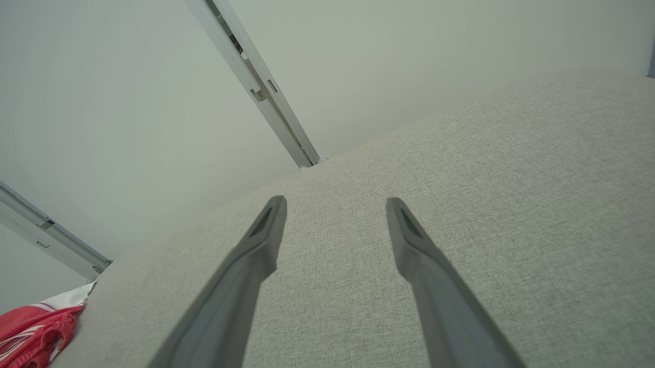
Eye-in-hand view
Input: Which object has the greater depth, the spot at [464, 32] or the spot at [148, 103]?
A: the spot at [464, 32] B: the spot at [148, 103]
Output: B
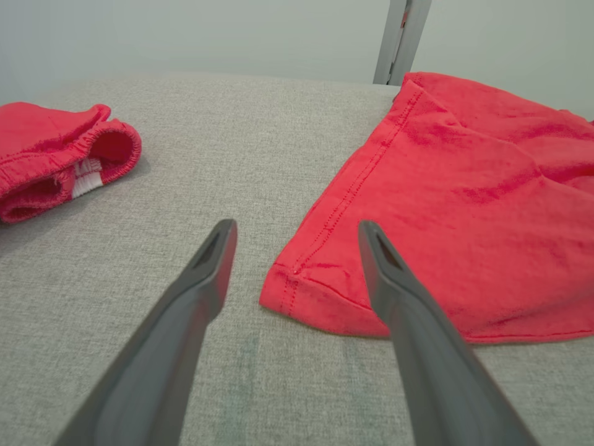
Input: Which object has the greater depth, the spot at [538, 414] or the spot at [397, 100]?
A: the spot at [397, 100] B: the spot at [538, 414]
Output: A
